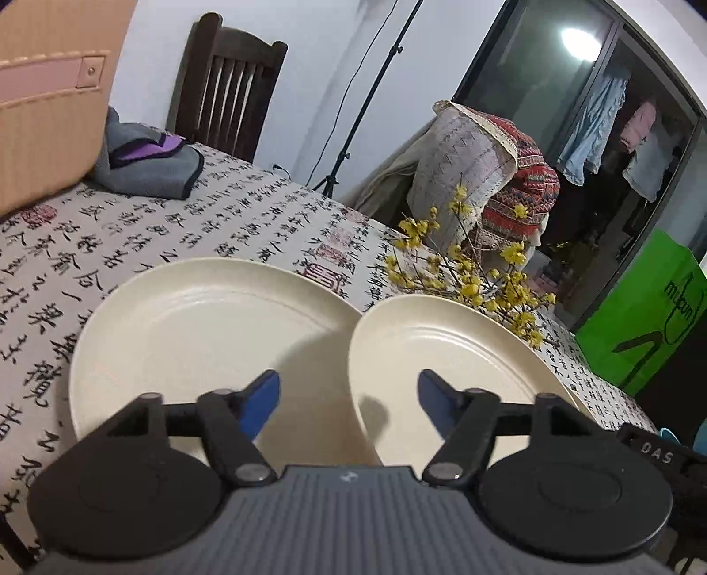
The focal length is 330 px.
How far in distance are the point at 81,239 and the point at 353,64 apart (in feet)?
5.195

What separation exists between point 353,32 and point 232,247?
157.5cm

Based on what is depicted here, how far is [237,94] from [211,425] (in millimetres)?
877

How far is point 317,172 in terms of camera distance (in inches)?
63.17

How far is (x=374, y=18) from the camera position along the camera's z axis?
3.856 ft

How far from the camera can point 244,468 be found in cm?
6.0

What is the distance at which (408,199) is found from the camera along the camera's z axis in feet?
3.274

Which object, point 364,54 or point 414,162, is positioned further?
point 364,54

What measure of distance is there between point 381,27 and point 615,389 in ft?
5.272

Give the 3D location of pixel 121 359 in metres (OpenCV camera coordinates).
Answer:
(-0.126, 0.035, 0.147)

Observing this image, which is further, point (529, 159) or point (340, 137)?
point (340, 137)

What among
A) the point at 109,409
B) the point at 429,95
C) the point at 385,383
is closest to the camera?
the point at 109,409

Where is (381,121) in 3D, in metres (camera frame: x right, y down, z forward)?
(0.150, -0.840, 1.447)

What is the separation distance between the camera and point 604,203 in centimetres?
236.8

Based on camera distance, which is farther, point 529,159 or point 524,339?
point 529,159

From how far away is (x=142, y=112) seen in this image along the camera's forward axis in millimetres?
459

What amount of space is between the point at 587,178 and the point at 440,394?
3.065m

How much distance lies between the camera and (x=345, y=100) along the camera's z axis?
4.499ft

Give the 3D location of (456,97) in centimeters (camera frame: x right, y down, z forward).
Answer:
(56.6, -105.9, 148.1)

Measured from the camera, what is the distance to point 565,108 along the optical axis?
1.403m

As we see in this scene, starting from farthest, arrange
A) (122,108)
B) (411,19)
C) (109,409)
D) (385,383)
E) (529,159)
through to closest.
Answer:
(411,19) → (529,159) → (122,108) → (385,383) → (109,409)

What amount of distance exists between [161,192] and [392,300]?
0.875 ft

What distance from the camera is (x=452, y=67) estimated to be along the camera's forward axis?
134.7 cm
